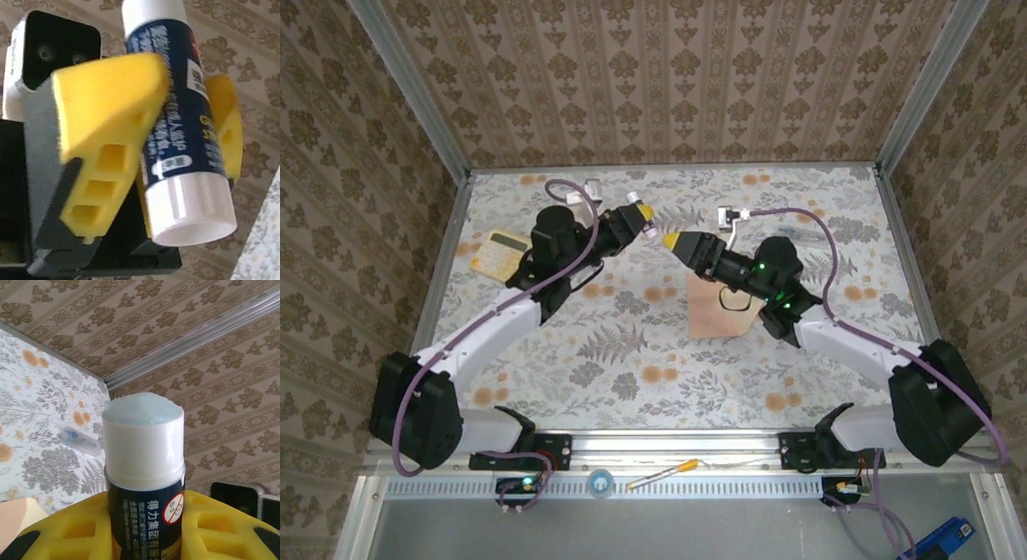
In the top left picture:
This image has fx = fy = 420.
What's the camera depth reading for the point at [256, 258]? -> In camera coordinates, the point at [256, 258] has a depth of 616 millimetres.
Need depth of the glue stick at [180, 116] from the camera. -> The camera depth at the glue stick at [180, 116] is 123 millimetres.
From the camera, how far is the point at [59, 6]? -> The point at [59, 6] sits 705 millimetres from the camera.
distance camera the point at [38, 136] -> The point at [38, 136] is at a depth of 141 millimetres.
The point at [256, 258] is how far from the glue stick at [180, 116]? -> The direct distance between the glue stick at [180, 116] and the point at [256, 258] works out to 550 millimetres.
